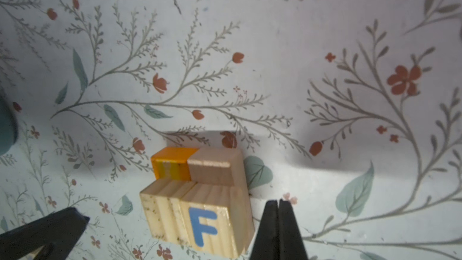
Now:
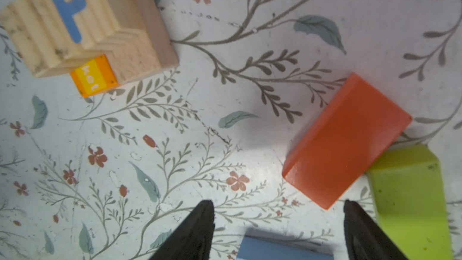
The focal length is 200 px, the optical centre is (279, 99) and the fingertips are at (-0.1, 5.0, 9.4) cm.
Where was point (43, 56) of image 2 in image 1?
[166, 235]
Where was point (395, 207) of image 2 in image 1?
out of view
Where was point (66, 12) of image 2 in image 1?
[197, 227]
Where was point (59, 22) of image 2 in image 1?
[188, 227]
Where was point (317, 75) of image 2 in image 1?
out of view
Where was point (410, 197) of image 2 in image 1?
out of view
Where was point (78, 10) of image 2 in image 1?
[208, 232]
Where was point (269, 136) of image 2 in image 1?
out of view
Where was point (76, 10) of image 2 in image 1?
[207, 231]
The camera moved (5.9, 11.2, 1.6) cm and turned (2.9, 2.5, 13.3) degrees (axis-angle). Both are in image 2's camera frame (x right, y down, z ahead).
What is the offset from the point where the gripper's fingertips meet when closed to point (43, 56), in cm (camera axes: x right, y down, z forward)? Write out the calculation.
In image 1: (166, 235)
Lens distortion: small
Corrected for the turn = (166, 235) rotated by (-2.9, -2.5, -13.3) degrees = (188, 279)
Disparity in y = 279 - 56 = 223 px
Pixels from centre = 279 - 99 = 180 px
Depth = (focal length × move down - pixels from centre × move ahead) / disparity = (200 × 11.2 - 180 × 1.6) / 223 = (2240 - 288) / 223 = 1952 / 223 = 8.8 cm
Right of the camera = (x - centre x) × depth / focal length = (43 - 279) × 8.8 / 200 = -10.4 cm
Down from the camera = (y - centre y) × depth / focal length = (56 - 99) × 8.8 / 200 = -1.9 cm
From the fingertips = (right, down, depth) - fingertips = (-10.4, -1.9, 8.8) - (-0.1, 5.0, 9.4) = (-10.3, -6.9, -0.6) cm
Between the fingers? no
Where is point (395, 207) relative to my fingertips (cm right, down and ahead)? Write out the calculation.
In image 1: out of view, so can't triangulate
Depth by eye ≈ 9.6 cm
Right of the camera ≈ 5.6 cm
Down from the camera ≈ 4.9 cm
From the fingertips = (right, down, depth) - fingertips = (5.6, 4.9, 9.6) - (-0.1, 5.0, 9.4) = (5.7, -0.1, 0.2) cm
Between the fingers? no
